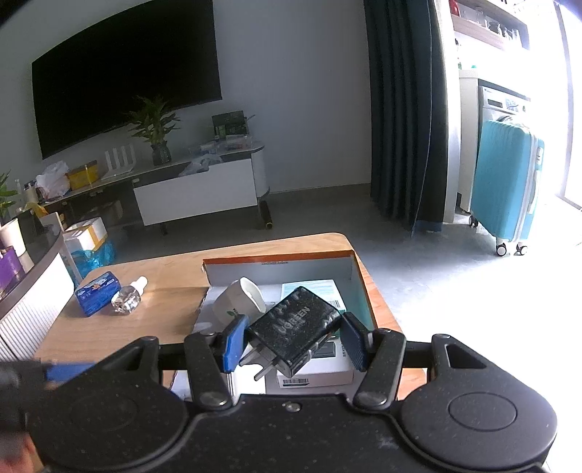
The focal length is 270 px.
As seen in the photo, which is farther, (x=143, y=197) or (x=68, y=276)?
(x=143, y=197)

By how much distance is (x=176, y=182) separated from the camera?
3.624ft

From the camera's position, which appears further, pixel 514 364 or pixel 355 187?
pixel 355 187

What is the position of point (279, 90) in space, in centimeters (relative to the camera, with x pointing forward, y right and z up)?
(131.8, -7.6, 93.1)

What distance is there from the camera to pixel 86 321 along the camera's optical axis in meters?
0.346

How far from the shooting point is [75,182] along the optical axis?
1199 mm

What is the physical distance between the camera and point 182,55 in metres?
1.089

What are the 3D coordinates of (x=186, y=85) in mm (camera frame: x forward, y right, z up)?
(1189, -580, 933)

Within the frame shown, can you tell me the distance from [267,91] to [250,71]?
0.160 m

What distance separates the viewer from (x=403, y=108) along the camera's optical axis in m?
1.046

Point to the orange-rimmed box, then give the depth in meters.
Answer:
[358,276], 0.330 meters

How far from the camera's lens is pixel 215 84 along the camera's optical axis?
4.019ft

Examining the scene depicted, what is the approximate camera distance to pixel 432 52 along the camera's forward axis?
78.8 centimetres

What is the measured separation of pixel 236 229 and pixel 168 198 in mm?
411

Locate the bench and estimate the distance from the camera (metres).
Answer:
(145, 309), 0.370 metres

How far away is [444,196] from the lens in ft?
3.623

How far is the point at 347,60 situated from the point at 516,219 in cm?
122.3

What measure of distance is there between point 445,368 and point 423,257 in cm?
112.6
